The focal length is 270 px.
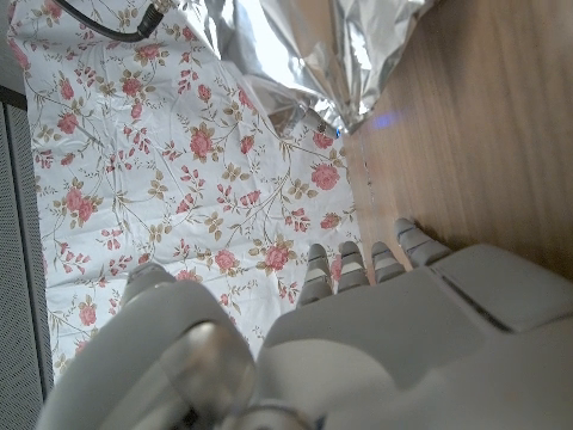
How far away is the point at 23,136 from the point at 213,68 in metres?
1.408

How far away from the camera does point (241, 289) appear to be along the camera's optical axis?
2.136 feet

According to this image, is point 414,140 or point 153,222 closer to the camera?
point 414,140

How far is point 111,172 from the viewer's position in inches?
29.80

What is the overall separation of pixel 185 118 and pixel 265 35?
2.271ft

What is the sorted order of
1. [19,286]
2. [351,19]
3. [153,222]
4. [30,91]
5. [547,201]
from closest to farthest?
[547,201] → [351,19] → [153,222] → [30,91] → [19,286]

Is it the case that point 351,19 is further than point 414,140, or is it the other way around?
point 414,140

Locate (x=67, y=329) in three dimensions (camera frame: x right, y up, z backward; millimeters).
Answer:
(-569, -275, -737)

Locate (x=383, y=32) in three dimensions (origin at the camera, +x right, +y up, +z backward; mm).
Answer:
(32, 55, -86)

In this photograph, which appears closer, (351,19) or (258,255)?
(351,19)

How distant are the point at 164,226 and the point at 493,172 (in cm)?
74.7

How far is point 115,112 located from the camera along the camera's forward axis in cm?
76.4

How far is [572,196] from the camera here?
5.9cm

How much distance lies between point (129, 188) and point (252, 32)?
2.482 ft

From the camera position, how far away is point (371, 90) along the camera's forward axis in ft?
0.309

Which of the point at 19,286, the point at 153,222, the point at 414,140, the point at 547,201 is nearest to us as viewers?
the point at 547,201

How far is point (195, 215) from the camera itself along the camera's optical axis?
0.707 m

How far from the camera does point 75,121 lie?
0.801 m

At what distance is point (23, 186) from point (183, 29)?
4.165 ft

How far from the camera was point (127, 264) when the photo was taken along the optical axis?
0.733m

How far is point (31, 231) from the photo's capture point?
4.610ft

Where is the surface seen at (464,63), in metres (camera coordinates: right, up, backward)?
(0.066, 0.051, -0.094)
